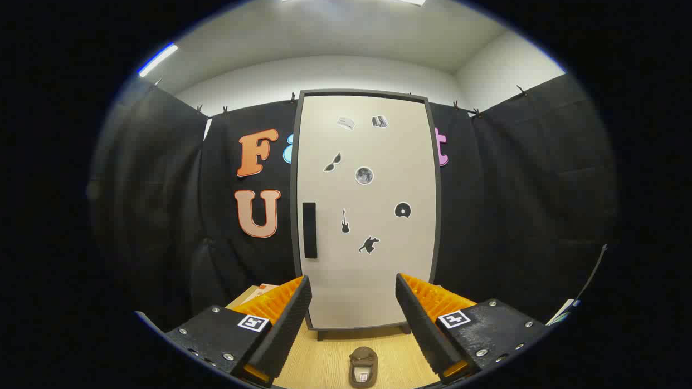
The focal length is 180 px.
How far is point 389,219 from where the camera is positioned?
408 mm

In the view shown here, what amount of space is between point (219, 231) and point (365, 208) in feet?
3.425

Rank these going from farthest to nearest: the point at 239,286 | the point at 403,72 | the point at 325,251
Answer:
the point at 403,72
the point at 239,286
the point at 325,251

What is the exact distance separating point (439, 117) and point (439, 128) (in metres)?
0.110

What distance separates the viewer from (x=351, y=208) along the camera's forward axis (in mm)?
408

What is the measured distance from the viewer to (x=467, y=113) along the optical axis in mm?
1027

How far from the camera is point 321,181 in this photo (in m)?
0.411

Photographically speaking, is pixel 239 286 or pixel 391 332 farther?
pixel 239 286

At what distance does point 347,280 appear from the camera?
0.395m

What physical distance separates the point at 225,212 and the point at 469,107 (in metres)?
2.027

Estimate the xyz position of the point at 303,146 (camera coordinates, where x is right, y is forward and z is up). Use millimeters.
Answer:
(-102, 416, 134)

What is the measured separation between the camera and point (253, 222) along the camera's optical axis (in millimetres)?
978

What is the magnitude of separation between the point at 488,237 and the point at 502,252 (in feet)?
0.548

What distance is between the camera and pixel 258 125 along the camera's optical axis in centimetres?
99.2

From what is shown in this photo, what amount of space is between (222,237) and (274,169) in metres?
0.618

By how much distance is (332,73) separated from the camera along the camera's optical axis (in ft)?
3.460

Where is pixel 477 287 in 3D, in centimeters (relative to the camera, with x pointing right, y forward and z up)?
(91.0, 85.7, -72.9)

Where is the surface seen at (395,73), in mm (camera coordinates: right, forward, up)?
(379, 1102, 1115)

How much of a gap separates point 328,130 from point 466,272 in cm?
133.0

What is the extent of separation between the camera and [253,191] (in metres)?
0.981

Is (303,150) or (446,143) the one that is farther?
(446,143)

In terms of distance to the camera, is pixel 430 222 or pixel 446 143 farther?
pixel 446 143

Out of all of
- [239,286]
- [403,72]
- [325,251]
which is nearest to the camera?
[325,251]
